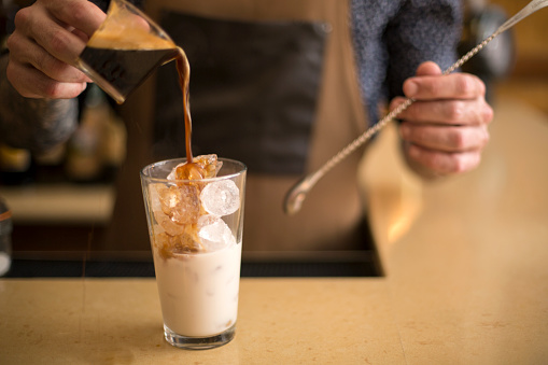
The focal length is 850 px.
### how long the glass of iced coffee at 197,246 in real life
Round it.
15 centimeters.

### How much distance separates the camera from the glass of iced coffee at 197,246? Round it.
66 centimeters.

